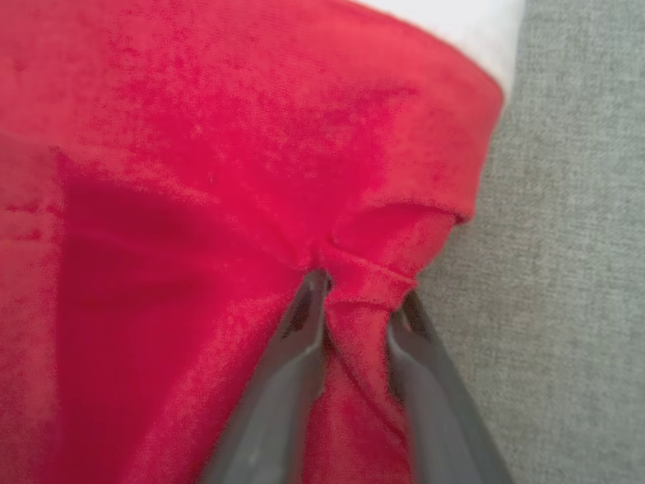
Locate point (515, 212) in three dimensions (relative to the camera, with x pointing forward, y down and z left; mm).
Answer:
(94, -7, -47)

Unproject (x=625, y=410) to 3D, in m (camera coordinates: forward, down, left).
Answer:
(0.079, 0.036, -0.065)

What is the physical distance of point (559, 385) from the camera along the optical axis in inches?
3.30

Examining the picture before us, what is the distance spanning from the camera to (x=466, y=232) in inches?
3.79

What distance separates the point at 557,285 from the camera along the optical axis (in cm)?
8.8

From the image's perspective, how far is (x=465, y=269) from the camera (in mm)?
94

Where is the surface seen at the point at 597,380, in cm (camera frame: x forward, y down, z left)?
(8.2, 3.0, -6.0)

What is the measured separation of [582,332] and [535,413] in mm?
21

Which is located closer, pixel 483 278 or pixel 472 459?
pixel 472 459

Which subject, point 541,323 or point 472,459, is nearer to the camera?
point 472,459

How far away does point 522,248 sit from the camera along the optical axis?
0.301 feet

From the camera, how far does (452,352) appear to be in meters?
0.09

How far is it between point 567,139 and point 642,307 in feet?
0.14

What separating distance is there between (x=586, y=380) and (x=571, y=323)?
0.01m

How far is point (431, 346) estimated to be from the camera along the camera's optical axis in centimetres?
7.3

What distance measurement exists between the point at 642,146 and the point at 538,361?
0.06m

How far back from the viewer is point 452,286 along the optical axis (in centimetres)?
9.4

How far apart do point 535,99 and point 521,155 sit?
0.056ft

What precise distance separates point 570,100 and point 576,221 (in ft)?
0.11

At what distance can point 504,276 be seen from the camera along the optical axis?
9.1 cm
